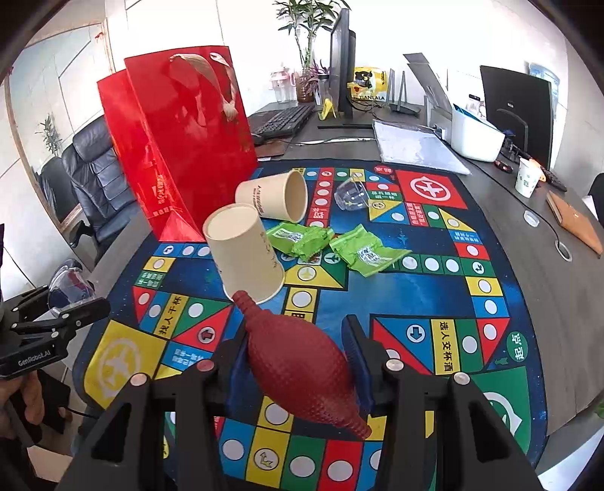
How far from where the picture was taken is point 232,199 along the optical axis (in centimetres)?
39.7

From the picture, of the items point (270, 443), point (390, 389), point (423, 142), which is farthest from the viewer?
point (423, 142)

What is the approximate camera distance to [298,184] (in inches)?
12.83

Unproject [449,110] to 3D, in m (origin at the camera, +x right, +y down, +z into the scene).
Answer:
(0.447, -0.446, 0.468)

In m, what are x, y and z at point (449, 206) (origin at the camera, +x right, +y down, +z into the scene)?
(0.259, -0.095, 0.327)

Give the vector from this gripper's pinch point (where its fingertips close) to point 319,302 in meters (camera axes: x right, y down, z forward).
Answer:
(0.021, 0.005, 0.107)

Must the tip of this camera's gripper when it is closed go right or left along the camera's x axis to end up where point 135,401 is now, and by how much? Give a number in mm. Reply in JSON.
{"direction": "left", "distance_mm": 53}

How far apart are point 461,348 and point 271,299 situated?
205 millimetres

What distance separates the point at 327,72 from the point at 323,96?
0.495ft

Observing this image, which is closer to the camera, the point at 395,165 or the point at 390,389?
the point at 390,389

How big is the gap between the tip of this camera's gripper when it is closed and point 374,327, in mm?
110

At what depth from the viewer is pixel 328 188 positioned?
15.20 inches

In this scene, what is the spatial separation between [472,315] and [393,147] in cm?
45.2

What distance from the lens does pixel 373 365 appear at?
0.248ft

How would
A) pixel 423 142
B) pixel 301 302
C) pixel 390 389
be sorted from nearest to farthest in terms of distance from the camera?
pixel 390 389
pixel 301 302
pixel 423 142

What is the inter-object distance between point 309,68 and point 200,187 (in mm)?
1167

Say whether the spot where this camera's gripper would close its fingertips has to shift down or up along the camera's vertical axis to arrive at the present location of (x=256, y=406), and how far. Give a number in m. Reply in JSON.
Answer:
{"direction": "down", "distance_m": 0.087}

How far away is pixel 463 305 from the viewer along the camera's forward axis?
0.675 ft

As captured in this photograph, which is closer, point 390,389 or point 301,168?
point 390,389

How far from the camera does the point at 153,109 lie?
0.654 ft

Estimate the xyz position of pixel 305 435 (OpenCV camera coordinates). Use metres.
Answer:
(0.006, 0.139, 0.148)

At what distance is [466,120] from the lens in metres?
0.399

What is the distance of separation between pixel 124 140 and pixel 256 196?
0.684 feet

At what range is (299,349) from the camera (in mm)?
88

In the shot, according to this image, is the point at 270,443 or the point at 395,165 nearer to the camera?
the point at 270,443

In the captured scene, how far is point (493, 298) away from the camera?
202 mm

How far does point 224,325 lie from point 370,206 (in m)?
0.266
